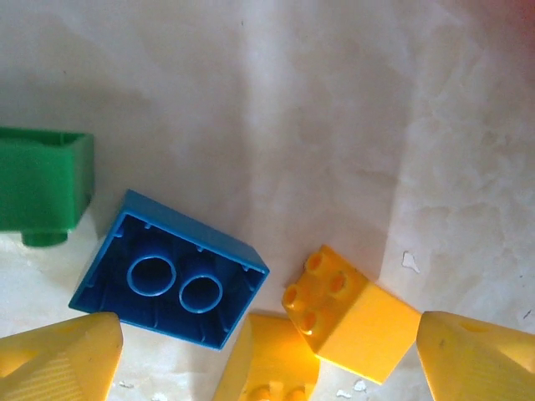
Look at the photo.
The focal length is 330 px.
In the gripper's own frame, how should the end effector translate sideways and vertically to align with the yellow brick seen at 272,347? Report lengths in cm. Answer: Right: 0.1 cm / down: 3.2 cm.
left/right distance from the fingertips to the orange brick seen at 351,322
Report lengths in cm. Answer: Right: 2.8 cm.
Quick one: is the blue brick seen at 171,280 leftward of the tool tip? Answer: Yes.
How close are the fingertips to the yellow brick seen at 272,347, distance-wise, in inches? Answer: Approximately 1.5 in.
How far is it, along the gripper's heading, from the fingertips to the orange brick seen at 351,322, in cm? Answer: Approximately 1.3 cm.
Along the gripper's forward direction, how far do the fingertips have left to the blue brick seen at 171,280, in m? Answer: Approximately 0.012 m.
